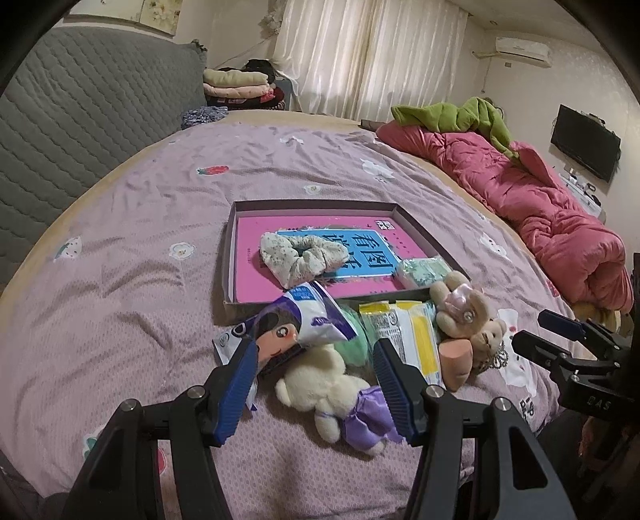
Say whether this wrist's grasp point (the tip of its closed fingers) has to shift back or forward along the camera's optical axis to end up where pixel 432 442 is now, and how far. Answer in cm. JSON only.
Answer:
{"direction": "back", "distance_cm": 7.7}

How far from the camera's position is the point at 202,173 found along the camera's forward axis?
1.558 ft

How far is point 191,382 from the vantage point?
176 mm

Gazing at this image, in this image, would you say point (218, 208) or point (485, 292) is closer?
point (485, 292)

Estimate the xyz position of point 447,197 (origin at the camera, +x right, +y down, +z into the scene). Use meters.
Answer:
(0.368, -0.237, 0.600)

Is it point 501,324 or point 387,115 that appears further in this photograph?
point 387,115

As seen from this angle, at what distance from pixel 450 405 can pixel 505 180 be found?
99.3 centimetres

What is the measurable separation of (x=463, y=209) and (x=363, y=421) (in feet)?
1.99

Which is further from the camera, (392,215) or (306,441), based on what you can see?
(392,215)

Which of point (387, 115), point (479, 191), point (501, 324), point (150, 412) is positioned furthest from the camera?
point (387, 115)

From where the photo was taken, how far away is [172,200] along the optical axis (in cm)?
38.2

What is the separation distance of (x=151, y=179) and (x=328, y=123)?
1.11 m

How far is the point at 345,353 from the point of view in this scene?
20.2 centimetres

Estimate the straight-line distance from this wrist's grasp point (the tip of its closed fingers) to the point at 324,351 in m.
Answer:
0.06

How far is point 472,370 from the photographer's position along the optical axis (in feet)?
0.73

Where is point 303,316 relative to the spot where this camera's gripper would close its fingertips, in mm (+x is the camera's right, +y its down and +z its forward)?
(-10, -9, 43)

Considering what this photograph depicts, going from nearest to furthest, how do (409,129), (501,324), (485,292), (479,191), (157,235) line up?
(501,324)
(157,235)
(485,292)
(479,191)
(409,129)

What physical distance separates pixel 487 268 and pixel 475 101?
1.05 metres

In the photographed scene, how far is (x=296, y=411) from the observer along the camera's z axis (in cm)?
18.1

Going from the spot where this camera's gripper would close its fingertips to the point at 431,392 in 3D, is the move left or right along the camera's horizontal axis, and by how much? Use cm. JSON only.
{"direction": "right", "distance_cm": 4.0}

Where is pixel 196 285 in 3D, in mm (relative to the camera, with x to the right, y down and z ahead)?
(-143, 5, 266)

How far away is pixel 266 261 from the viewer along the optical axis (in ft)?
0.92

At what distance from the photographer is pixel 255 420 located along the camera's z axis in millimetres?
167

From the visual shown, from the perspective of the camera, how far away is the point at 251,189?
17.81 inches

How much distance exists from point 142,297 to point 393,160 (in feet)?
2.64

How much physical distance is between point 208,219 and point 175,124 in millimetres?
987

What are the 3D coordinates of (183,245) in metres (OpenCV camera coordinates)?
(-0.185, -0.048, 0.302)
